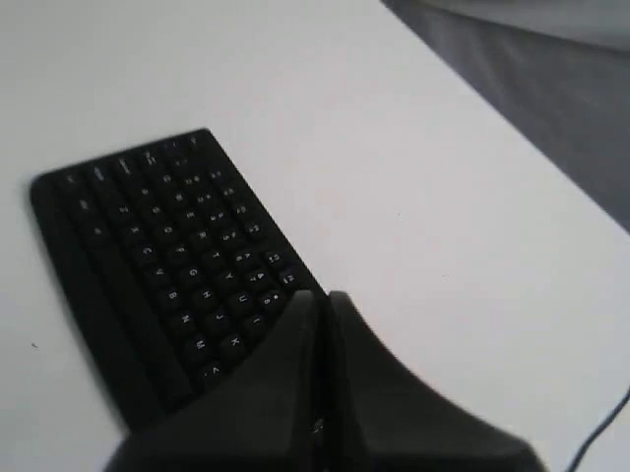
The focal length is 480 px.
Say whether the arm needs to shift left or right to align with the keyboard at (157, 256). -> left
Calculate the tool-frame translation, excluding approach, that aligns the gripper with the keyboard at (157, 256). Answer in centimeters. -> Shift 10.7 centimetres to the left and 6.9 centimetres down.
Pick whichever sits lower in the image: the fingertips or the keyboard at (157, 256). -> The fingertips are lower in the image.
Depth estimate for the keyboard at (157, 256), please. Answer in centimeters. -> 33.5 centimetres, roughly.
